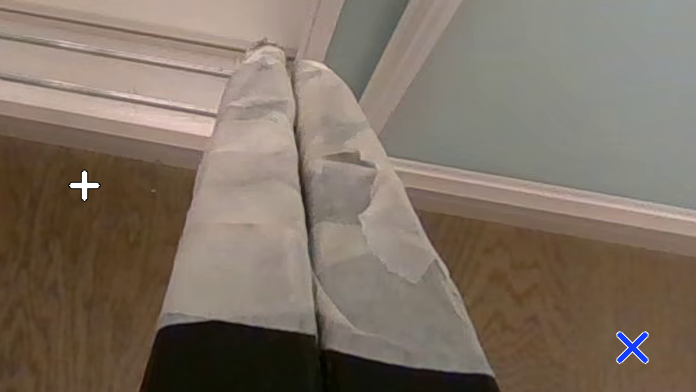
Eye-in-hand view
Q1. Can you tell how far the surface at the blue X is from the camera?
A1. 0.780 m.

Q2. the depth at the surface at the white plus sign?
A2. 0.699 m.

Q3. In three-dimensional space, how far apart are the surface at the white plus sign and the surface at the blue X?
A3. 0.553 m.

